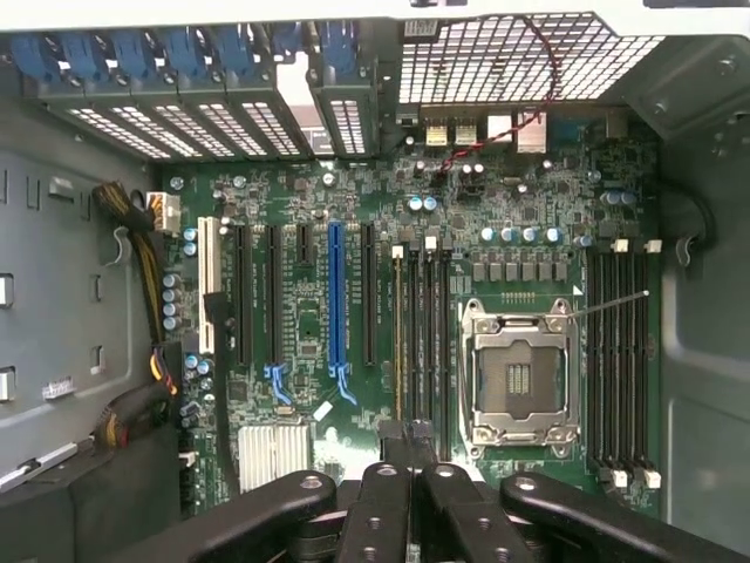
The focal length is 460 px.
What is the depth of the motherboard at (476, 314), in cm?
29.4
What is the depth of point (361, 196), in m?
0.298
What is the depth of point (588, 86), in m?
0.239
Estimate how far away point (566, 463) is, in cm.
29.5
